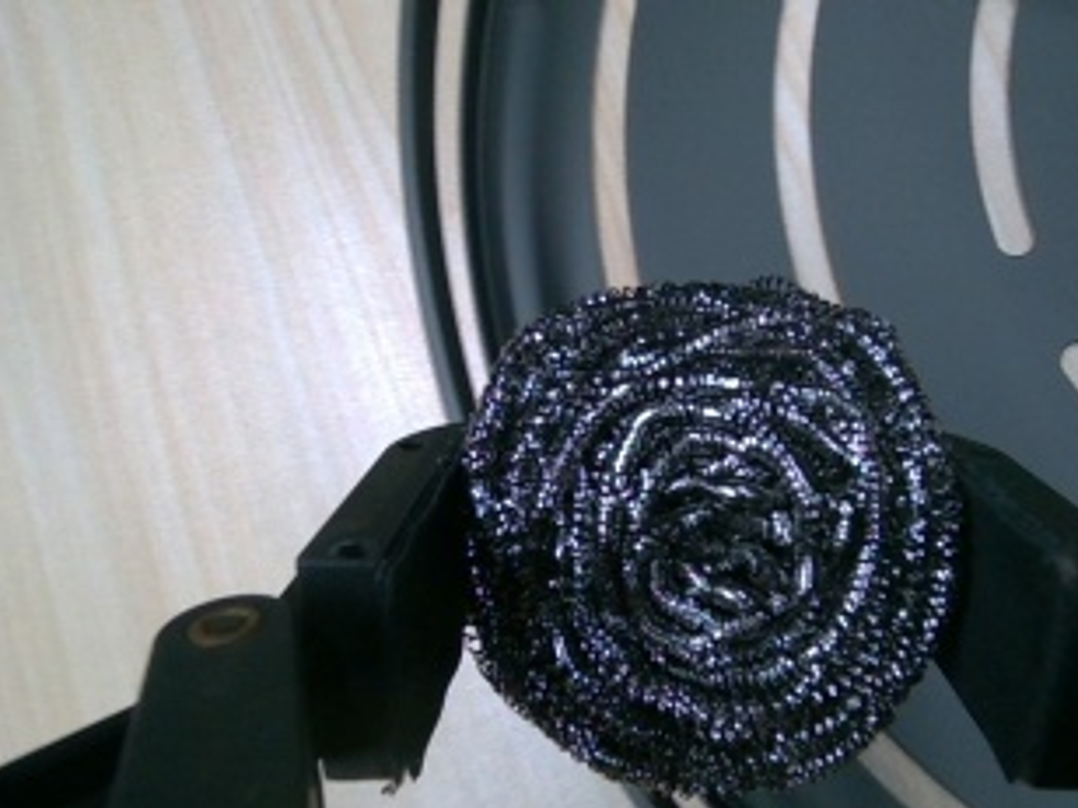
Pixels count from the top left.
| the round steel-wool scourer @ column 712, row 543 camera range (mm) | 72 |
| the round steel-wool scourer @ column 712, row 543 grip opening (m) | 0.049 |
